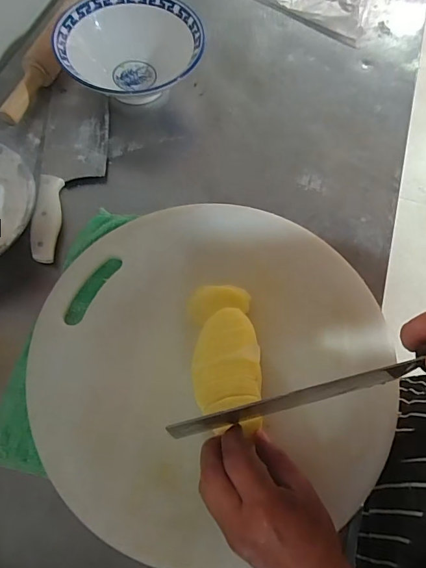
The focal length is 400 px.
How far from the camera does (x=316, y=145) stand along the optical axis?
56.0cm

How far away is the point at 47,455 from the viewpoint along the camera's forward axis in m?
0.361

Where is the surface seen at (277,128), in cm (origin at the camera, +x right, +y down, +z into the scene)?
(9.3, -22.3, 57.1)

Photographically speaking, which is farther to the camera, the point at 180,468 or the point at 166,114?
the point at 166,114

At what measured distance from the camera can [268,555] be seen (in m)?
0.292

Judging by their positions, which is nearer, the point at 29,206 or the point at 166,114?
the point at 29,206

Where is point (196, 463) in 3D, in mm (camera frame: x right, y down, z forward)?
(-15, 168, 372)

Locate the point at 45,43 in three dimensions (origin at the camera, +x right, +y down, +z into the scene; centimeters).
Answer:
(-23.1, -33.1, 54.9)

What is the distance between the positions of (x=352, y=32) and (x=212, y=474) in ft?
2.265

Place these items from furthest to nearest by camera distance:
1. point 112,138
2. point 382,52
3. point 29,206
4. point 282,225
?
point 382,52, point 112,138, point 282,225, point 29,206

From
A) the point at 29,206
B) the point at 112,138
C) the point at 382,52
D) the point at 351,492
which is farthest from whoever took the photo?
the point at 382,52

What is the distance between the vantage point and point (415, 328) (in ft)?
0.995

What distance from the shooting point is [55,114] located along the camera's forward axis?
553 mm

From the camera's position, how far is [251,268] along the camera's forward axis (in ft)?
1.487

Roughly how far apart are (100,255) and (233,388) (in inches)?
8.51

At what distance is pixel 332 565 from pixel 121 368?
0.248m

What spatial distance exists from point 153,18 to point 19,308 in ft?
1.465

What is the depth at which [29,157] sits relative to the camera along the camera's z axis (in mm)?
521

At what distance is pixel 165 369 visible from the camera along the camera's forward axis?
41.3cm

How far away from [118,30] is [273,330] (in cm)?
48.3

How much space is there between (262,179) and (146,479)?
381 millimetres

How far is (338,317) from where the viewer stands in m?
0.433

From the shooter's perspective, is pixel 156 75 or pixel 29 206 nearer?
pixel 29 206
